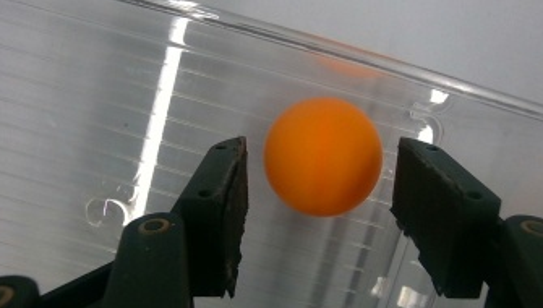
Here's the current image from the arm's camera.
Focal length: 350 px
<question>Of the spot at pixel column 13, row 143 and the spot at pixel column 341, row 143, which lies nearer to the camera?</question>
<answer>spot at pixel column 341, row 143</answer>
<question>Report the depth value at the orange ball located at column 321, row 158. Answer in mm.</question>
<answer>82</answer>
<question>How far does the spot at pixel column 229, row 59 lie from the point of view of this shot? Answer in mm.</question>
<answer>150</answer>
<question>What's the distance to the spot at pixel column 384, row 49 from the camera position? Answer in mm.</question>
<answer>144</answer>
<question>I want to know how far the orange ball located at column 321, row 158 is from the spot at pixel column 219, row 268. Answer in mm.</question>
<answer>33</answer>
<question>How far is the spot at pixel column 219, row 268 from me, looking through this camera? Answer in mm.</question>
<answer>73</answer>
<question>Tell me the distance between the spot at pixel column 13, row 143 and the spot at pixel column 341, row 143. Answer in mm.</question>
<answer>156</answer>
